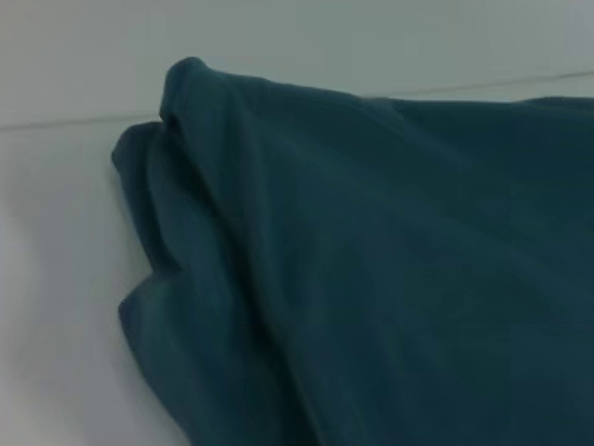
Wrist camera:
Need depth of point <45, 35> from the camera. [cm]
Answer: 38.5 centimetres
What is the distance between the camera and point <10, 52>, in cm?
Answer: 37.2 centimetres
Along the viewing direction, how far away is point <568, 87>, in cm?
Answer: 42.7 centimetres
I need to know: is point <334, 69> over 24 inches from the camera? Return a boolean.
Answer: False
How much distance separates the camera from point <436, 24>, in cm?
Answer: 45.2 centimetres
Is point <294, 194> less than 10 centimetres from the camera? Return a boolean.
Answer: False
